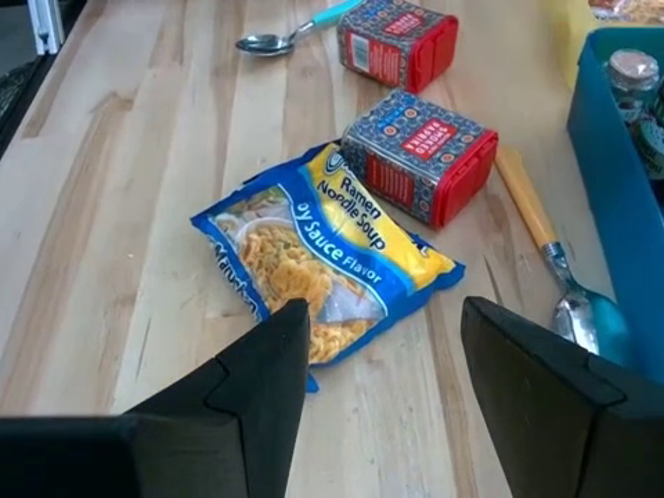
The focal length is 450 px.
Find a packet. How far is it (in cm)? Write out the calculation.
Location: (310, 244)
Opposite edges: (247, 302), (382, 211)
Size in the image = sqrt((382 - 247)**2 + (302 - 211)**2) = 163 px
True size ~ 9.4 cm
Depth = focal length * true size / size in the image = 450 * 9.4 / 163 = 26.0 cm
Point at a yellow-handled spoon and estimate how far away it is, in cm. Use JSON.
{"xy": [591, 324], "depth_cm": 24.7}
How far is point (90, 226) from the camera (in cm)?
31.8
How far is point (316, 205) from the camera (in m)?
0.276
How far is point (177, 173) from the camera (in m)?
0.344
